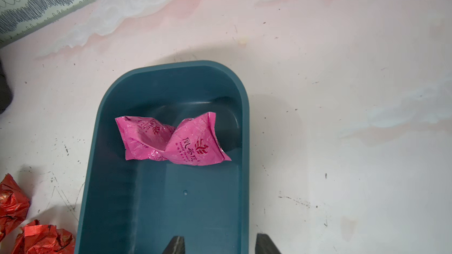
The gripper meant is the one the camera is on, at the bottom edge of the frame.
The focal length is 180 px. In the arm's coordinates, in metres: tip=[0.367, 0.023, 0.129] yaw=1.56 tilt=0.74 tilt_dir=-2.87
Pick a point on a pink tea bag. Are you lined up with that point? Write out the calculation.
Pink tea bag: at (146, 135)
Spot straight below the gripper: (245, 216)
Gap right in the image: about -0.105 m
Gap up in the image: about 0.083 m
Image right, in the arm's axes = (cos(yaw), sin(yaw)) = (cos(1.56), sin(1.56)) = (0.011, 1.000)
Image up, in the arm's axes = (-sin(yaw), cos(yaw)) = (-1.000, 0.011)
Move = gap right * image right + gap up * image up = -0.105 * (0.011, 1.000) + 0.083 * (-1.000, 0.011) = (-0.084, -0.104) m
Target = tip + move = (0.367, 0.023) + (-0.084, -0.104) = (0.283, -0.081) m
Distance to move = sqrt((-0.084)^2 + (-0.104)^2) = 0.134 m
Lined up (within 0.02 m)? 0.134 >= 0.02, so no
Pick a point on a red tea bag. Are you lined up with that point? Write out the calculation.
Red tea bag: at (3, 209)
Spot straight below the gripper: (245, 216)
Gap right in the image: about -0.353 m
Gap up in the image: about -0.001 m
Image right, in the arm's axes = (cos(yaw), sin(yaw)) = (cos(1.56), sin(1.56)) = (0.011, 1.000)
Image up, in the arm's axes = (-sin(yaw), cos(yaw)) = (-1.000, 0.011)
Move = gap right * image right + gap up * image up = -0.353 * (0.011, 1.000) + (-0.001) * (-1.000, 0.011) = (-0.003, -0.353) m
Target = tip + move = (0.367, 0.023) + (-0.003, -0.353) = (0.364, -0.330) m
Distance to move = sqrt((-0.003)^2 + (-0.353)^2) = 0.353 m
Lined up (within 0.02 m)? 0.353 >= 0.02, so no
